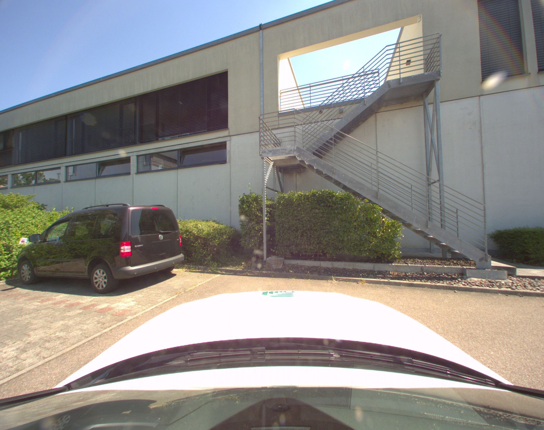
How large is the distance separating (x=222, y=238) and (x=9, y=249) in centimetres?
587

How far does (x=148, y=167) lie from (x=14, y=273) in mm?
6837

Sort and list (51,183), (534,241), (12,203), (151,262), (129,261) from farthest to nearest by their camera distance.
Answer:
(51,183) > (12,203) > (534,241) > (151,262) > (129,261)

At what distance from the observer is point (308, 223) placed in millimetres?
5448

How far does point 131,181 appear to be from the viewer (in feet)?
34.7

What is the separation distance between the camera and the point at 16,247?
574 centimetres

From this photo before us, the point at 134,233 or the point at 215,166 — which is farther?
the point at 215,166

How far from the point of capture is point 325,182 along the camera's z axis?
25.0 feet

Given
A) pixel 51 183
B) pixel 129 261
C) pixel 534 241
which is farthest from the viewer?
pixel 51 183

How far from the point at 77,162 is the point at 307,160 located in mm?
14103

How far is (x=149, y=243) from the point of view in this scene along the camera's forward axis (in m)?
4.57

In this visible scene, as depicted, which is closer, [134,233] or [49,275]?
[134,233]

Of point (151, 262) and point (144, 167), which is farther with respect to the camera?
point (144, 167)

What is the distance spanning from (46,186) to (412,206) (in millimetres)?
19744

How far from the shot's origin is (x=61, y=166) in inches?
489

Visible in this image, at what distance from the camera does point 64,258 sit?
4564 mm

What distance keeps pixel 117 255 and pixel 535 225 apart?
425 inches

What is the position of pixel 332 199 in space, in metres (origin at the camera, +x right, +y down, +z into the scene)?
(1.46, -0.35, 5.22)

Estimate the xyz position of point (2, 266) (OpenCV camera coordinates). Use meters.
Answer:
(-7.07, 1.34, 5.27)

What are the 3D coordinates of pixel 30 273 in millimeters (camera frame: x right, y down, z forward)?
(-6152, 1467, 5105)

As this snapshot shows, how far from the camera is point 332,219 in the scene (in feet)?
17.6

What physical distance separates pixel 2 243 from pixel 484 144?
14140 millimetres

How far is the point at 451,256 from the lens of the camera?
5375 millimetres
